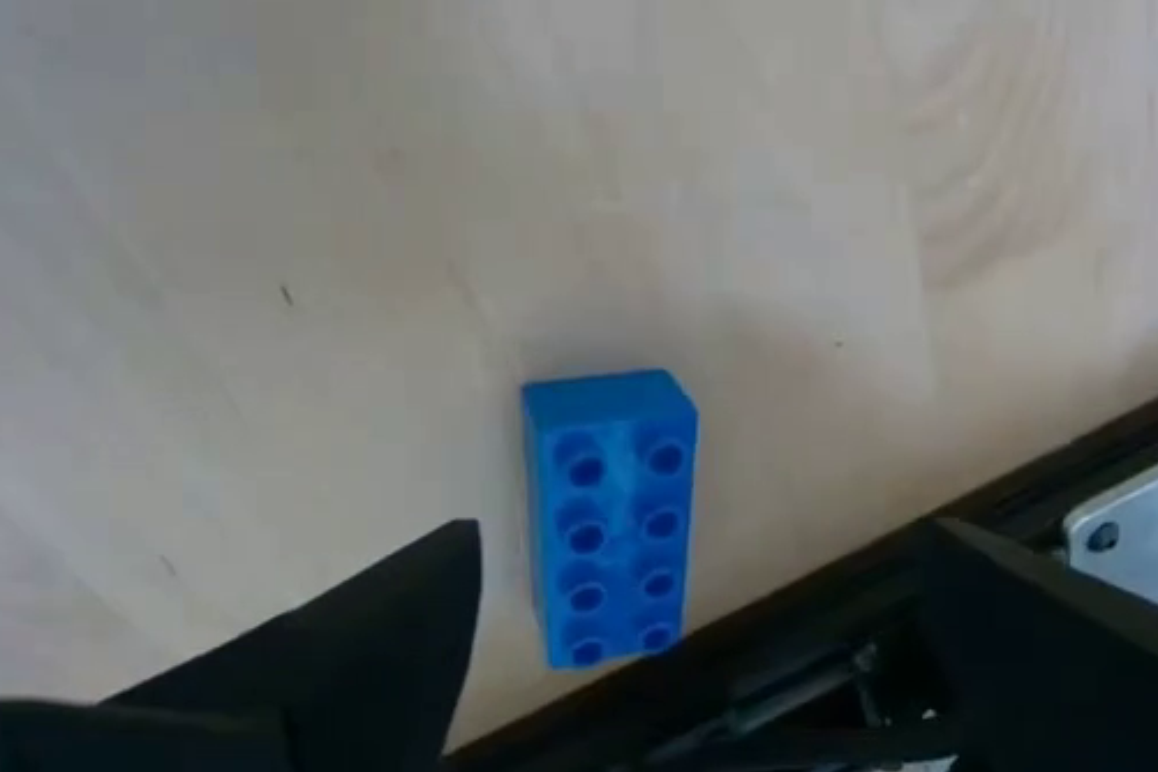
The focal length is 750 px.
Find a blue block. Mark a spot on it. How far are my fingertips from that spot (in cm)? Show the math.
Where the fingertips would meet: at (703, 544), depth ≈ 10.9 cm
Blue block: at (609, 424), depth ≈ 13.2 cm
Ahead = object depth - fingertip depth = 13.2 - 10.9 = 2.3 cm
Right of the fingertips ≈ -1.4 cm
Down from the fingertips ≈ -1.7 cm
Distance = √(ahead² + right² + down²) = √(2.3² + (-1.4)² + (-1.7)²) = 3.2 cm
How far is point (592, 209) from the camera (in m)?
0.134
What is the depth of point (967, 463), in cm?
19.4
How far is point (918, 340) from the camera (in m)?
0.170
